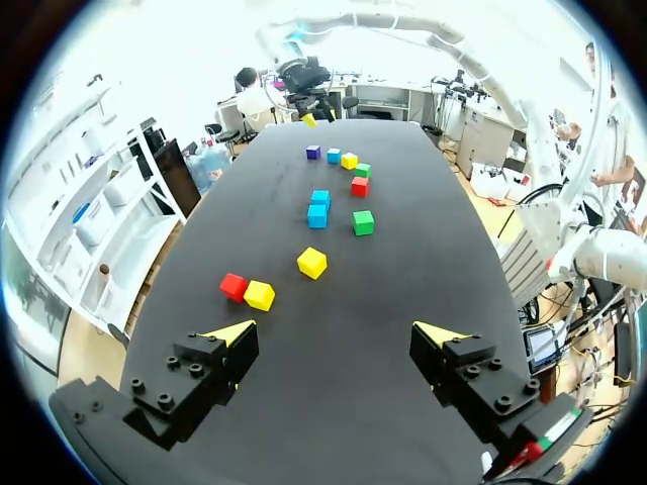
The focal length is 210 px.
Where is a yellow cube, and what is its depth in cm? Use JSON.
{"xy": [313, 263], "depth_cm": 30.4}
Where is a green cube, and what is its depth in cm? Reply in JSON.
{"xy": [362, 219], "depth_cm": 35.5}
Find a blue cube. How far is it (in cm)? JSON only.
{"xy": [317, 212], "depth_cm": 37.3}
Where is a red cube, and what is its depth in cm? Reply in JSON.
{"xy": [235, 285], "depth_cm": 28.5}
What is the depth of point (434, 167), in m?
0.53
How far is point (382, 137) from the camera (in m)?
0.67
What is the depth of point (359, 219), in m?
0.36
